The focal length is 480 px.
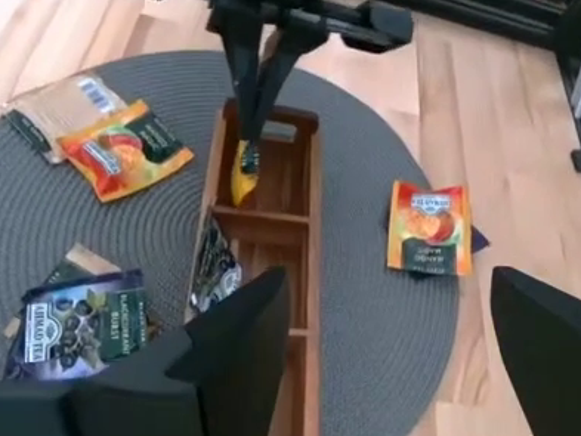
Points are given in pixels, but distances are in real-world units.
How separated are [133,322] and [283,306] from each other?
0.766ft

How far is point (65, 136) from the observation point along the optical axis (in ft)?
1.203

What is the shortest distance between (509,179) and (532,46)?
23.1cm

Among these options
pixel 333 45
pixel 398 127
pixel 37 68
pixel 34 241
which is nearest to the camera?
pixel 34 241

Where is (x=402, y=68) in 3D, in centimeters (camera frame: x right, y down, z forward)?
(11.9, -15.8, 49.2)

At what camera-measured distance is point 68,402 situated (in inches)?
1.49

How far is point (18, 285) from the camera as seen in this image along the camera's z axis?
0.320 metres

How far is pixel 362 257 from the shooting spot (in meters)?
0.375

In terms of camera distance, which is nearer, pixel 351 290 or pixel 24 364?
pixel 24 364

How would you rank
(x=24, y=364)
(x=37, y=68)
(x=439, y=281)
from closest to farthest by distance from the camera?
(x=24, y=364), (x=439, y=281), (x=37, y=68)

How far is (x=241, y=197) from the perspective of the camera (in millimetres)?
342

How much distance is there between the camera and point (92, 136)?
1.217 feet

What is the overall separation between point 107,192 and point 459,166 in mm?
303

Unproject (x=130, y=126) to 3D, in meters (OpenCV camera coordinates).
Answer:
(-0.122, -0.071, 0.385)

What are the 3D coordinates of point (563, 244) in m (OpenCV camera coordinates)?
(0.256, 0.025, 0.421)

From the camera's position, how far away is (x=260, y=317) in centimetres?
8.3

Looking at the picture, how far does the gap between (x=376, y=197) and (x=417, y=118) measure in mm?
110

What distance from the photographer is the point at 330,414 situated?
12.37 inches

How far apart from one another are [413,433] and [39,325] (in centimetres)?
24.2

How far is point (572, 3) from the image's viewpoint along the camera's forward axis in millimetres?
525

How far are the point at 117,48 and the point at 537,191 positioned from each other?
1.344 feet

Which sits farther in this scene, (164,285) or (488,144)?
(488,144)

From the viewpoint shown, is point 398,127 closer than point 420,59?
Yes
